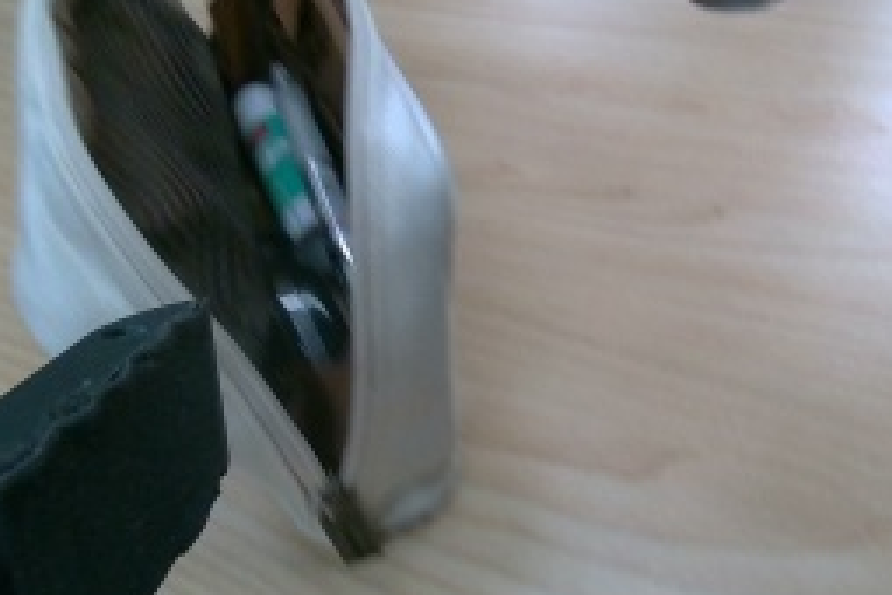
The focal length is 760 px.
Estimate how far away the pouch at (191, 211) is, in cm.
13.6
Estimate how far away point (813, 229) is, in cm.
25.3
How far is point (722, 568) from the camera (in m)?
0.180
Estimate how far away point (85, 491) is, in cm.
6.4
